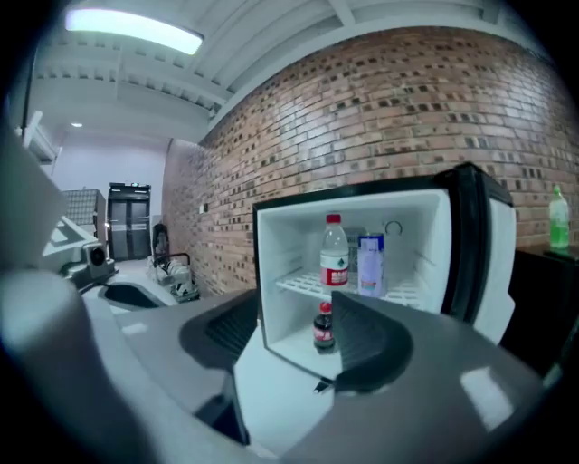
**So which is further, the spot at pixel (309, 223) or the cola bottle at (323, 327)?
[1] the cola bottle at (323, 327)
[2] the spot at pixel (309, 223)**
2

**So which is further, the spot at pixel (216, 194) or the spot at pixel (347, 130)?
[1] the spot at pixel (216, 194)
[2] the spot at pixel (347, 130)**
1

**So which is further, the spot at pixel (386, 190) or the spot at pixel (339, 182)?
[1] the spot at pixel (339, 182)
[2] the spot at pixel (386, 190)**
1

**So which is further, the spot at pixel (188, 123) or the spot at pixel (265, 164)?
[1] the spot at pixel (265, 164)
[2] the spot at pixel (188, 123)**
2

